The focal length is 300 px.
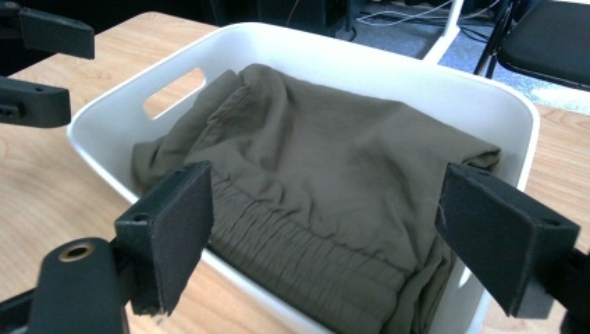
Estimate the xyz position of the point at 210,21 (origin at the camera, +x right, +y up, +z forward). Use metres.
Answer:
(-0.401, 0.695, 1.442)

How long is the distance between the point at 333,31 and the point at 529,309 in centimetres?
177.0

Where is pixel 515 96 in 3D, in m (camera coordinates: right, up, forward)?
(0.143, 0.045, 0.194)

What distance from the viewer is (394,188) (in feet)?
0.695

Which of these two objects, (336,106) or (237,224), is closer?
(237,224)

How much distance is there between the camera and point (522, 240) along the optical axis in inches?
2.54

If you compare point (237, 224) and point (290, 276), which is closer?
point (290, 276)

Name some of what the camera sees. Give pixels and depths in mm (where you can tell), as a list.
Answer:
- handle cut-out (173, 89)
- waistband (292, 244): 203 mm

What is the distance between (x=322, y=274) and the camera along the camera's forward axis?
0.605 ft

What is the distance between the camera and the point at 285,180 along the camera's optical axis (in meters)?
0.257

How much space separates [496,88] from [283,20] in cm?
148.5

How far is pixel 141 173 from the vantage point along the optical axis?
0.810 ft

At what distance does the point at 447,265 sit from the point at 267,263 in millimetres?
111

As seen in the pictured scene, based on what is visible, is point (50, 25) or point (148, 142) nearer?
point (50, 25)

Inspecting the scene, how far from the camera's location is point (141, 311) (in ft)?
0.219

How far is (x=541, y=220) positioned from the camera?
6.3 cm

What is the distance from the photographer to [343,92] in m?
0.280

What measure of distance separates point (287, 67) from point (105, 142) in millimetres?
178
